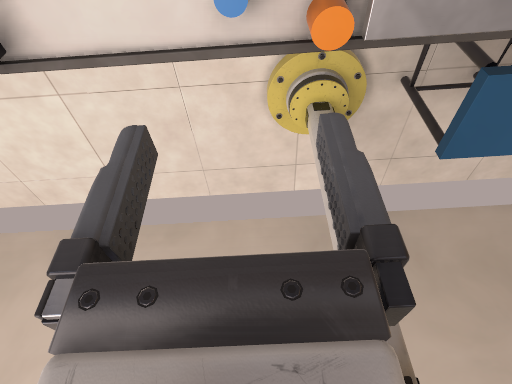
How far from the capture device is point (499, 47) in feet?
3.42

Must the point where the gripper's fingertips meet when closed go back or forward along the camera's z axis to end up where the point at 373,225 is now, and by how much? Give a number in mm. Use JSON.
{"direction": "back", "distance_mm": 43}

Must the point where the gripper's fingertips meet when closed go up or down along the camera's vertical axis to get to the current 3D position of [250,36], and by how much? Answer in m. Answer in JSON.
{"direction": "up", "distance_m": 0.141}

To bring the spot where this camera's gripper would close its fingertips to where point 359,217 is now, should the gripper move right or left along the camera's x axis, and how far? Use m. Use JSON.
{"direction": "right", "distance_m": 0.039}

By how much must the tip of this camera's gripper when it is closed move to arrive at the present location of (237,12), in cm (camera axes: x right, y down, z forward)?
(-0.8, -13.7, 14.5)

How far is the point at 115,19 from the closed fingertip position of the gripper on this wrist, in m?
0.27

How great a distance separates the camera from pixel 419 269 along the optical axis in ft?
5.14

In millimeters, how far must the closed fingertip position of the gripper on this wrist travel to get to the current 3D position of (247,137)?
1212

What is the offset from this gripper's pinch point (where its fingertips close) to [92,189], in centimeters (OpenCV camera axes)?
(-4.5, 2.3, -2.7)

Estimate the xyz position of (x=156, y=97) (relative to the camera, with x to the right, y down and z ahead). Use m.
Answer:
(-0.377, -0.358, 1.153)

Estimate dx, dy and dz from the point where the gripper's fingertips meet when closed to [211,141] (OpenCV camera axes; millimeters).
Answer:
(-186, -197, 1204)

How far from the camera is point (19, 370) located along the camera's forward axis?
1.38 metres

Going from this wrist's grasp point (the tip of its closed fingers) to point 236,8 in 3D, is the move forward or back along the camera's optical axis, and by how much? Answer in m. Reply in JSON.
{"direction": "forward", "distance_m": 0.142}

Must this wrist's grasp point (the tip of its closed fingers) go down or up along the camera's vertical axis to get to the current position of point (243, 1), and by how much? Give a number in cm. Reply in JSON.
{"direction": "up", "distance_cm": 14.2}

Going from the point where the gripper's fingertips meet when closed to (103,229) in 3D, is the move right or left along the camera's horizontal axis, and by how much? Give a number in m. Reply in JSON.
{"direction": "left", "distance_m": 0.037}

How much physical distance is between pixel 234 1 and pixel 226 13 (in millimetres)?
12

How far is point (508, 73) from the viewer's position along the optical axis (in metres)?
0.66

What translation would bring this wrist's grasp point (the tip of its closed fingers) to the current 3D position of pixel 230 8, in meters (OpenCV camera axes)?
(-0.014, -0.139, 0.142)

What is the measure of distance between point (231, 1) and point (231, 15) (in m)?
0.01

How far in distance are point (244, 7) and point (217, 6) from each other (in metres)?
0.02
